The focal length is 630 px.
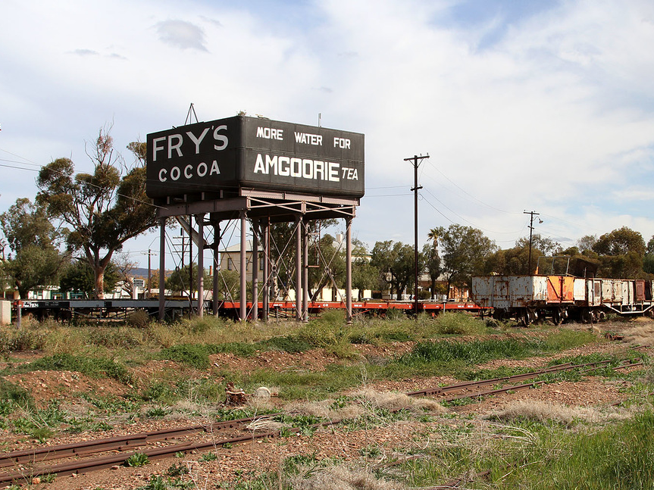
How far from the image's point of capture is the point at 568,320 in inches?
1612

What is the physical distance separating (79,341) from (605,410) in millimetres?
15961

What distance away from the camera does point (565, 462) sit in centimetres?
757

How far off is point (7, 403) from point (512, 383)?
39.7 feet

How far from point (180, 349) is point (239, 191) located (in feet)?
37.3

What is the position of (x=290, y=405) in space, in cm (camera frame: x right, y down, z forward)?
(-79, 346, 1354)

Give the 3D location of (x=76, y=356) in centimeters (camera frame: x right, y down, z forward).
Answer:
(-672, 299, 1668)

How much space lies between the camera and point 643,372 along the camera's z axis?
58.1 feet

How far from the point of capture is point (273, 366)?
20048mm

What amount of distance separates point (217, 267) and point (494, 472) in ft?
85.5

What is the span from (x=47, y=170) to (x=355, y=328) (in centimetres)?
3801

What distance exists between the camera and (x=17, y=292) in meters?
59.8

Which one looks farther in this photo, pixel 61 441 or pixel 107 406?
pixel 107 406

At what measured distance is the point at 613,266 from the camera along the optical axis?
7637 centimetres

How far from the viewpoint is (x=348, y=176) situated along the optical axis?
3237 cm

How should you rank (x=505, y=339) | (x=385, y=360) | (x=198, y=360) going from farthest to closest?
(x=505, y=339) → (x=385, y=360) → (x=198, y=360)

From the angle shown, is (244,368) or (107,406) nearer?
(107,406)

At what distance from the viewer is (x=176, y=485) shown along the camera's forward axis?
7.78 meters

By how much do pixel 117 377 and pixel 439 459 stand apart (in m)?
9.85

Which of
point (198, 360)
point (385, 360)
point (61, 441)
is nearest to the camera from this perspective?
point (61, 441)

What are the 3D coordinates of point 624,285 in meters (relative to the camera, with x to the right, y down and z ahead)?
(20.36, 2.81, 43.83)

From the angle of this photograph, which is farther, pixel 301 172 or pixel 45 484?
pixel 301 172

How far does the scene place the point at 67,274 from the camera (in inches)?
2804
